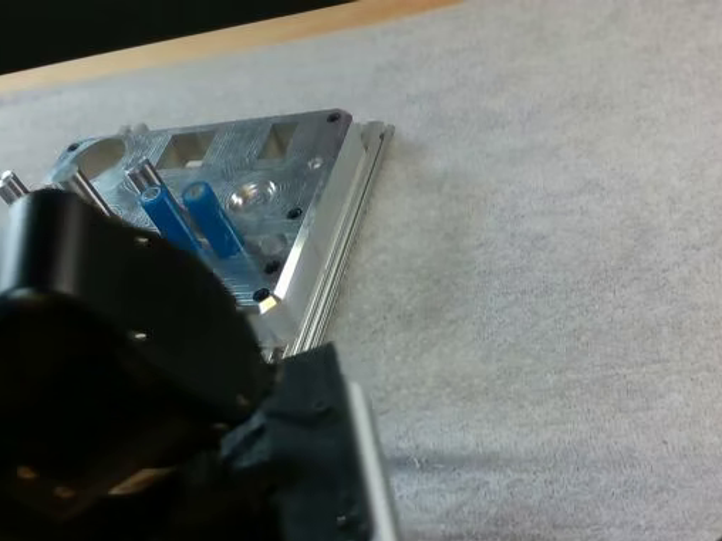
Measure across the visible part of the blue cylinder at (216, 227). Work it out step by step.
Actual span ≈ 4.8 cm
Opposite edges: (191, 185), (233, 254)
Apparent span = sqrt((233 - 191)^2 + (254 - 185)^2) = 81 px
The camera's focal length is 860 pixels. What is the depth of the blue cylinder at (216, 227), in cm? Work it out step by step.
Distance = focal length * actual span / apparent span = 860 * 4.8 / 81 = 51.0 cm
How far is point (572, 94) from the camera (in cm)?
61.3
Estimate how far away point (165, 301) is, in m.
0.22
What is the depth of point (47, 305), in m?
0.19
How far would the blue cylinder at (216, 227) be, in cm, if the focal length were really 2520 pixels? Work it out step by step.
Distance = focal length * actual span / apparent span = 2520 * 4.8 / 81 = 149.3 cm
